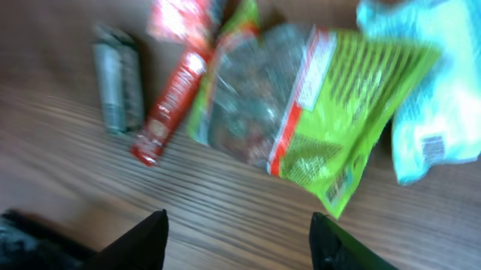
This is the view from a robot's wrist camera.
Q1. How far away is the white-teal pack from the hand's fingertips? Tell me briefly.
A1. Distance is 0.142 m.

